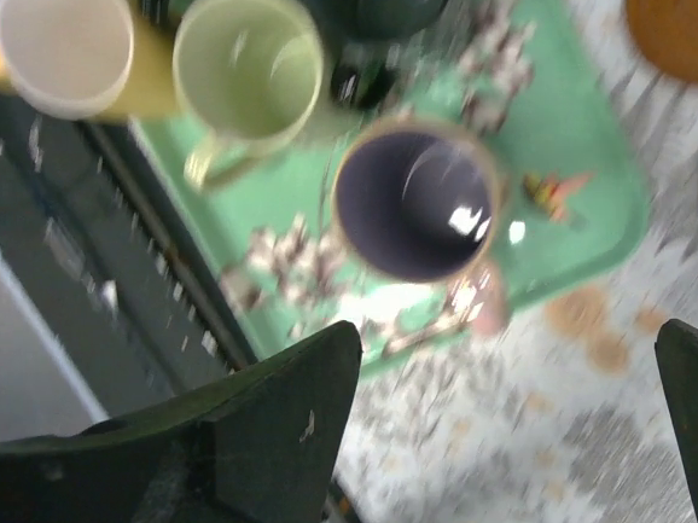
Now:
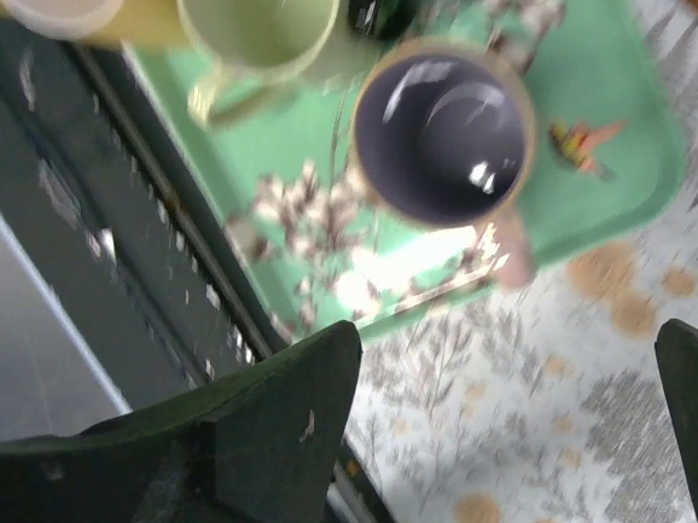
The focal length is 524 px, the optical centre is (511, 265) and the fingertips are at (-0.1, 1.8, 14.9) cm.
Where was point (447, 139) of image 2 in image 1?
[424, 197]
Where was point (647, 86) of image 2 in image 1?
[612, 140]
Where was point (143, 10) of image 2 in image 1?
[144, 86]
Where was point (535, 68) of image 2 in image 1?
[507, 125]
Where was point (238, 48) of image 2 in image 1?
[232, 120]
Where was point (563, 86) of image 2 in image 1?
[534, 141]
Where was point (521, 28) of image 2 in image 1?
[493, 90]
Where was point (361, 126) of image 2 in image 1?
[342, 191]
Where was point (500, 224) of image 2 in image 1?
[476, 273]
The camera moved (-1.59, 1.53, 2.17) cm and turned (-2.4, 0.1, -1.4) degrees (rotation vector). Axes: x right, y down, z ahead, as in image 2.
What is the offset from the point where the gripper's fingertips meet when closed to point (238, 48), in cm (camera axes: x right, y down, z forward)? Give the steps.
Match in image 1: (232, 120)
Lens distortion: small
With the camera's turn undone = (232, 120) rotated by (2.4, -0.1, 1.4) degrees = (231, 89)
Parallax in y = 89 - 48 = 41 px
Pixels from centre = 89 - 265 = -176 px
Depth = (focal length * move down - pixels from centre * move ahead) / parallax = (524 * 1.53 - (-176) * 2.17) / 41 = (801.72 - (-381.92)) / 41 = 1183.64 / 41 = 28.9 cm
Right of the camera ≈ -15.3 cm
Down from the camera ≈ -12.1 cm
From the fingertips = (right, down, depth) - fingertips = (-15.3, -12.1, 28.9) - (-0.1, 1.8, 14.9) = (-15.2, -13.9, 14.0) cm
Would closing now pinch that exact spot? no
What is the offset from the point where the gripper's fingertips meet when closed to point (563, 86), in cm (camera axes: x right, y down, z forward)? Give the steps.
Match in image 1: (534, 141)
Lens distortion: small
With the camera's turn undone = (534, 141) rotated by (2.4, -0.1, 1.4) degrees = (537, 118)
Parallax in y = 118 - 86 = 32 px
Pixels from centre = 118 - 265 = -147 px
Depth = (focal length * move down - pixels from centre * move ahead) / parallax = (524 * 1.53 - (-147) * 2.17) / 32 = (801.72 - (-318.99)) / 32 = 1120.71 / 32 = 35.0 cm
Right of the camera = (x - centre x) * depth / focal length = (563 - 511) * 35.0 / 524 = 3.5 cm
Down from the camera = (y - centre y) * depth / focal length = (86 - 265) * 35.0 / 524 = -12.0 cm
From the fingertips = (right, down, depth) - fingertips = (3.5, -12.0, 35.0) - (-0.1, 1.8, 14.9) = (3.6, -13.8, 20.1) cm
Would closing now pinch that exact spot? no
